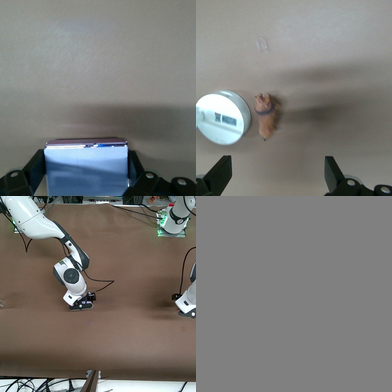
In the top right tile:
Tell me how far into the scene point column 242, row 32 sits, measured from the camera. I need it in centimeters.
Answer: 30.2 centimeters
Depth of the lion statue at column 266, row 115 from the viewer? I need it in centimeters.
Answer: 28.0 centimeters
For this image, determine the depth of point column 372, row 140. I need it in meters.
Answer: 0.325 meters
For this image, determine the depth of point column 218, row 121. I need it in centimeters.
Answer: 34.4 centimeters
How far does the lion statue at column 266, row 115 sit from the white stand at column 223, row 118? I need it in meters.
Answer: 0.119 meters
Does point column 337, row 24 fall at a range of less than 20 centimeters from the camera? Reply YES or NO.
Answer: NO
